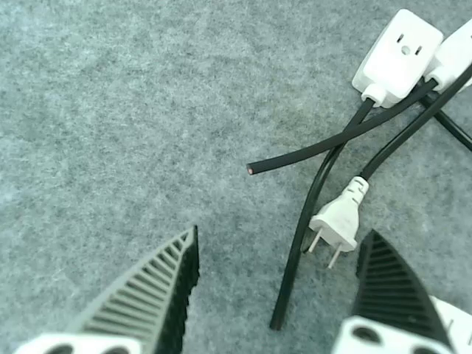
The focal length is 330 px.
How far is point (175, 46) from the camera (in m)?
0.16
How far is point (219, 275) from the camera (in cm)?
14.8
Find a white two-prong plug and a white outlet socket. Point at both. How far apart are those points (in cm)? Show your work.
White two-prong plug: at (335, 223), depth ≈ 14.4 cm
White outlet socket: at (398, 55), depth ≈ 15.8 cm
Offset across the image ≈ 8.4 cm
Depth offset = 15.8 - 14.4 = 1.4 cm
Straight-line distance = √(offset across the image² + depth offset²) = √(8.4² + 1.4²) = 8.5 cm
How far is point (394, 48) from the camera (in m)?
0.16
